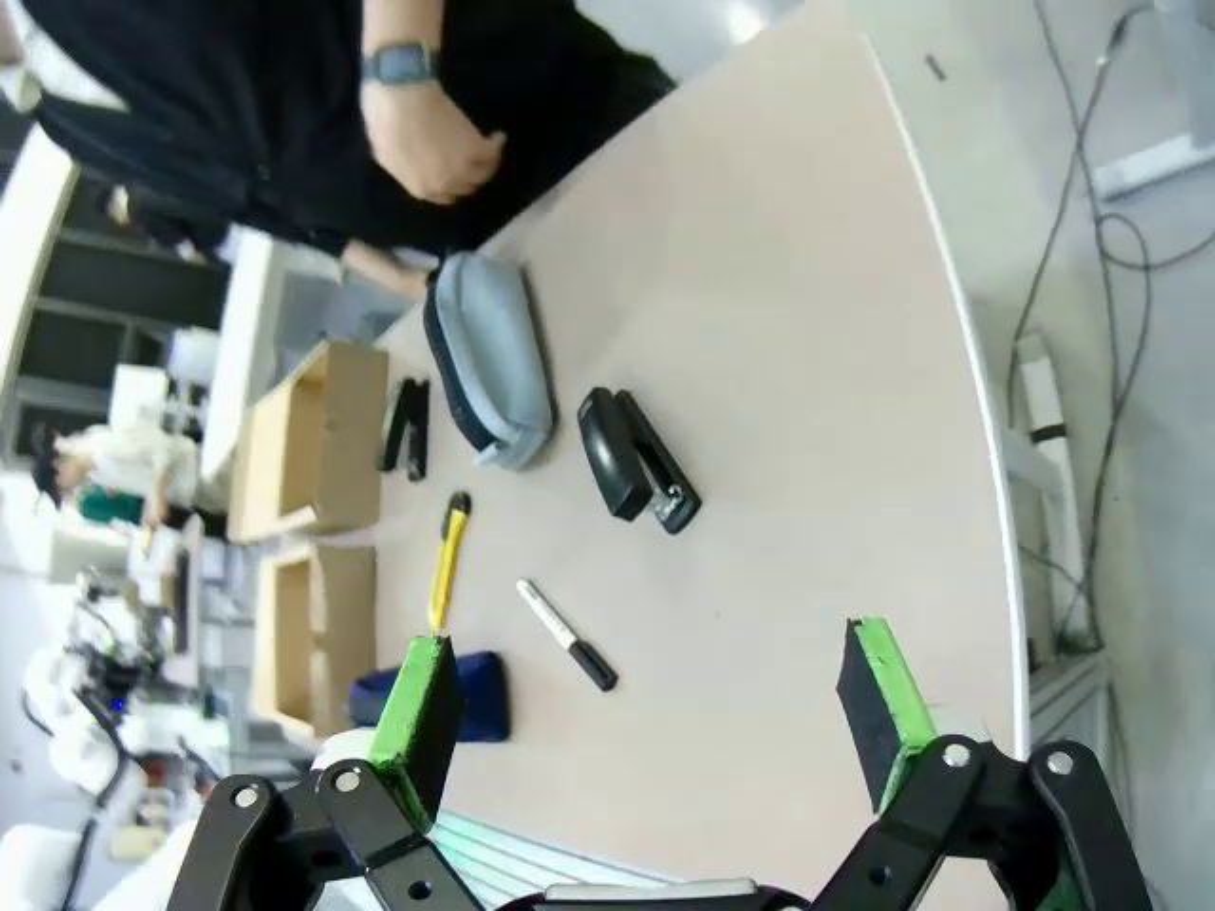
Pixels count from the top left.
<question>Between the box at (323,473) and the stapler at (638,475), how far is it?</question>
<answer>Roughly 53.0 centimeters.</answer>
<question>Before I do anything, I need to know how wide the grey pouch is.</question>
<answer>8.8 centimeters wide.</answer>
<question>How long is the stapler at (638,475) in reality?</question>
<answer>It's about 10.8 centimeters long.</answer>
